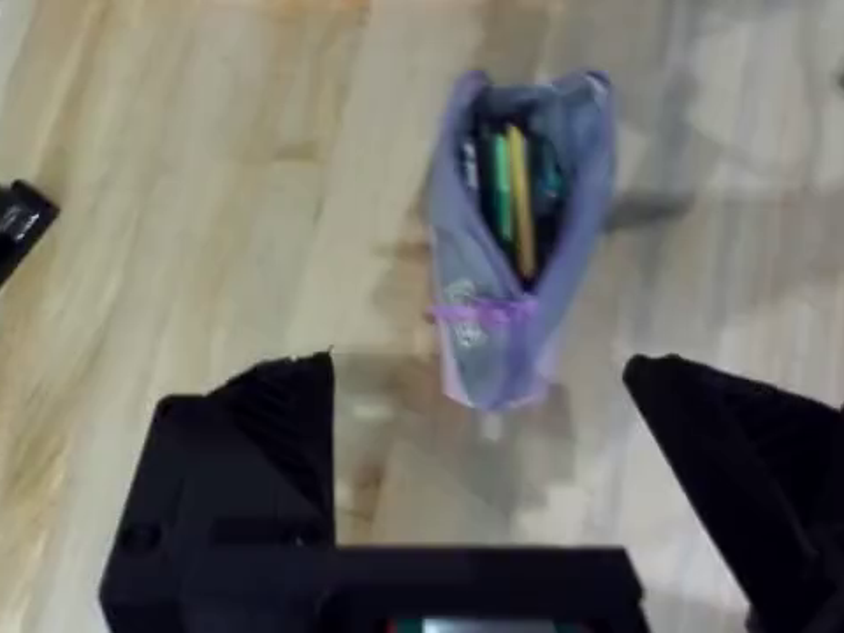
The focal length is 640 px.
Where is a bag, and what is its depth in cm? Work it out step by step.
Location: (500, 319)
Opposite edges: (430, 240), (594, 242)
Span in the image = sqrt((594 - 430)^2 + (242 - 240)^2) = 164 px
Actual span: about 10.3 cm
Depth = focal length * actual span / span in the image = 640 * 10.3 / 164 = 40.2 cm
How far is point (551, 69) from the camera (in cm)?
48.3
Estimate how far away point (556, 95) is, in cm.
42.7
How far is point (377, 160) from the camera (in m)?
0.484
